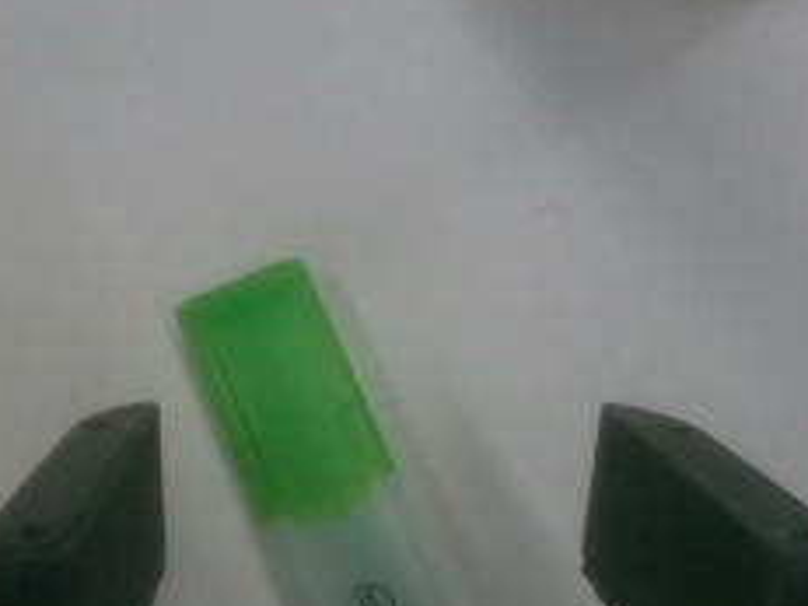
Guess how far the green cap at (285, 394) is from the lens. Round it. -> Estimated at 12 cm.
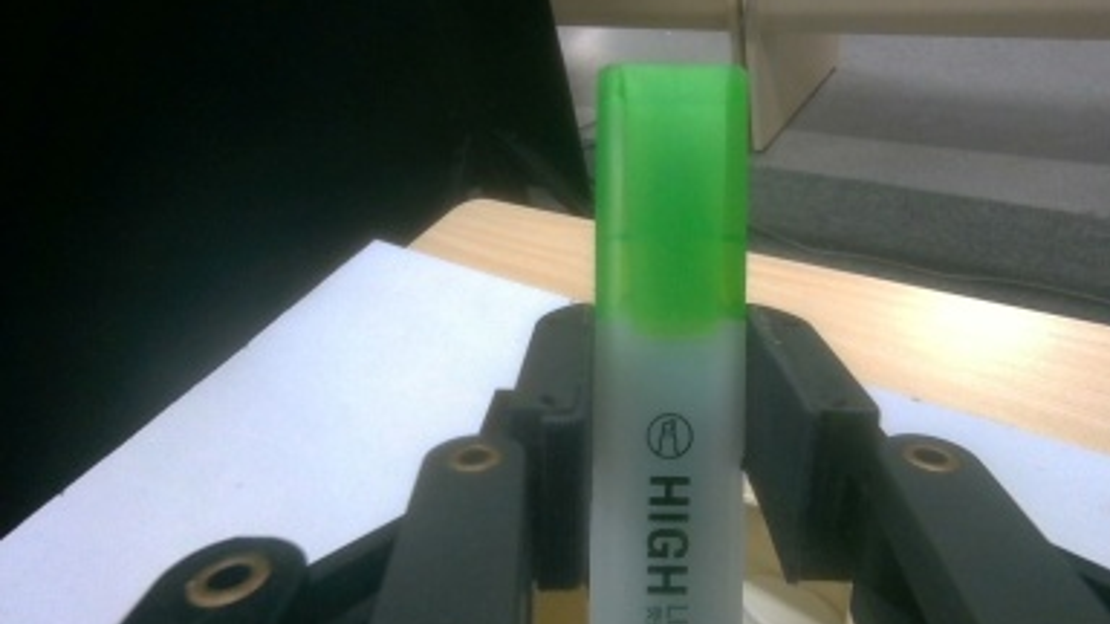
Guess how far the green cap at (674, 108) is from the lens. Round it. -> Estimated at 8 cm.
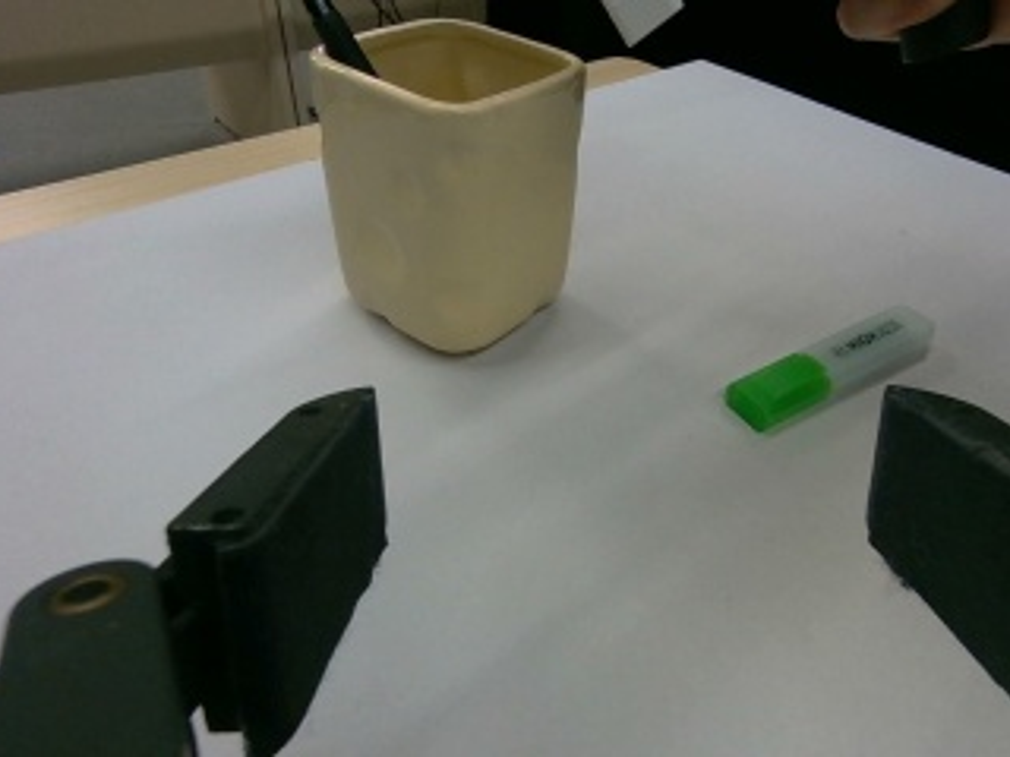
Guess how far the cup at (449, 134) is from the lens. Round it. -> Estimated at 24 cm.
